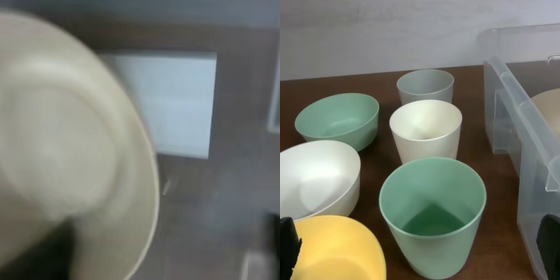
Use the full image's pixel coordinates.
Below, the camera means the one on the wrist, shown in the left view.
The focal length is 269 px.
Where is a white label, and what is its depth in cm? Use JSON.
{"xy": [168, 103], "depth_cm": 20.3}
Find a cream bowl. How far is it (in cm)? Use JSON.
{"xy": [28, 148], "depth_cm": 21.9}
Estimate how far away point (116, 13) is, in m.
0.197
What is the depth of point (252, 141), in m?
0.198
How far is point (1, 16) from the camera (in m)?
0.150
